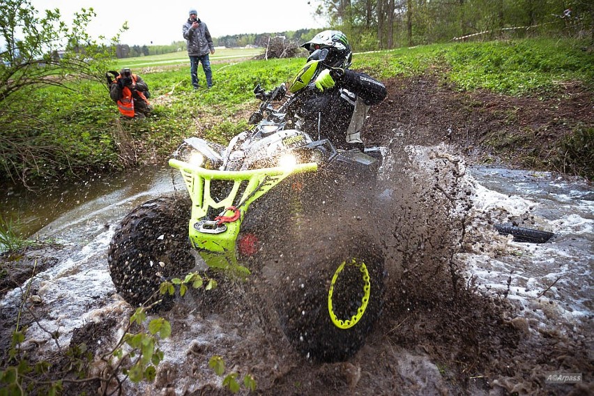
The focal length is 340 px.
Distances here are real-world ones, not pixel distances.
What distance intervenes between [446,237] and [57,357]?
381cm

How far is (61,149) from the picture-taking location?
592 centimetres

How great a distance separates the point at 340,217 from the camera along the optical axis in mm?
2623

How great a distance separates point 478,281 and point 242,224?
97.1 inches

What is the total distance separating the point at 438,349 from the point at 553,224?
2.73 metres

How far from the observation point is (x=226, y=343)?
110 inches

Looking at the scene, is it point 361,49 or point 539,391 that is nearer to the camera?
point 539,391

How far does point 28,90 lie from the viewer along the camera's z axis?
5.72 m

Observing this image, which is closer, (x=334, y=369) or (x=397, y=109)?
(x=334, y=369)

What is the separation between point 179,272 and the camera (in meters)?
2.90

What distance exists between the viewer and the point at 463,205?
4.75 meters

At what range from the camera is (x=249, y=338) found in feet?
9.20

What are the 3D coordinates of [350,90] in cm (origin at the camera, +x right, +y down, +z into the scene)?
(61, -123, 390)

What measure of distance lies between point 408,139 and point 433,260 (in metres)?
4.47

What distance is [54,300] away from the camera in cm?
339

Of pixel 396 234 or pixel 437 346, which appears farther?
pixel 396 234

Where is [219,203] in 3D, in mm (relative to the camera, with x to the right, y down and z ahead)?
(-531, 41, 2348)

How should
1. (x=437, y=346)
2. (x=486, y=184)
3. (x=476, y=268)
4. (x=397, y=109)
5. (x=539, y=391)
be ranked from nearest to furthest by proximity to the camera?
1. (x=539, y=391)
2. (x=437, y=346)
3. (x=476, y=268)
4. (x=486, y=184)
5. (x=397, y=109)

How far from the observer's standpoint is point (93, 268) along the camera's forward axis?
3.87 m

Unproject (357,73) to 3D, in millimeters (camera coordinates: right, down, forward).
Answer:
(673, -1389, 3799)

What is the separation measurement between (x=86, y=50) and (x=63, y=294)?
429 cm

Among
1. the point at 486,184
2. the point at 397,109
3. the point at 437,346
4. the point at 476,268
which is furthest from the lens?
the point at 397,109

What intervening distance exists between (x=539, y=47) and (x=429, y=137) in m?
6.41
